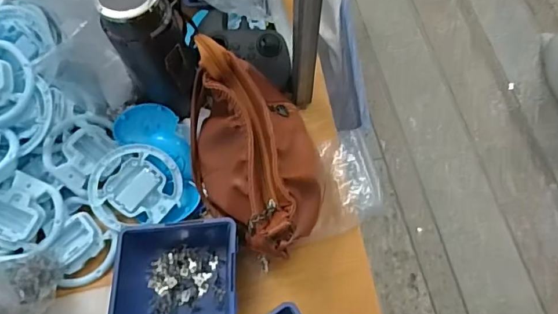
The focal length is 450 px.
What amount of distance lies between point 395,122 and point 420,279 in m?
0.462

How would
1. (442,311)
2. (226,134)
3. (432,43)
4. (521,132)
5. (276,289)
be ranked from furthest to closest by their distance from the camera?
(432,43) > (521,132) > (442,311) > (276,289) > (226,134)

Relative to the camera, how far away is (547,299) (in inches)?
44.76

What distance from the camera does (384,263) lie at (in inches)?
48.35

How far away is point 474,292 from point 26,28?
114.1cm

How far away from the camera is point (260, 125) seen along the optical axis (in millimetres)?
480

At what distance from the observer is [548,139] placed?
4.127 feet

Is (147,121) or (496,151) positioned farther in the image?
(496,151)

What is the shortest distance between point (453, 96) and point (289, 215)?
109.9 cm

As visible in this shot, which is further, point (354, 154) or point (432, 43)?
point (432, 43)

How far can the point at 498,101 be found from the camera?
4.393ft

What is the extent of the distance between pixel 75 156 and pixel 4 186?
0.253 feet

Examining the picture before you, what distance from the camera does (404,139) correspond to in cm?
133.0

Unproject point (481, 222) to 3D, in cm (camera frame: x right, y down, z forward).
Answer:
(56.6, 18.4, 122.1)

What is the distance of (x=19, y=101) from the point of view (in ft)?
1.803

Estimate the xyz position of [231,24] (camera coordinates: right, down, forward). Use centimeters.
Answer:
(-6.7, -19.0, 64.4)

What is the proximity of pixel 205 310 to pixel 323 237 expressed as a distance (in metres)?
0.163

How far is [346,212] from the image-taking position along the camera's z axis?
578mm

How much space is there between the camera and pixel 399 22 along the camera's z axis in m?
1.445

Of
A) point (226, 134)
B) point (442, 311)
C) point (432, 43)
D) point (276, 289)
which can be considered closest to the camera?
point (226, 134)

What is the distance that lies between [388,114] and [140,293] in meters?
0.998

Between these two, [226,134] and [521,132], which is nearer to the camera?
[226,134]

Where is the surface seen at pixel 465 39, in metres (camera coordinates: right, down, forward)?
(0.625, -0.392, 1.431)
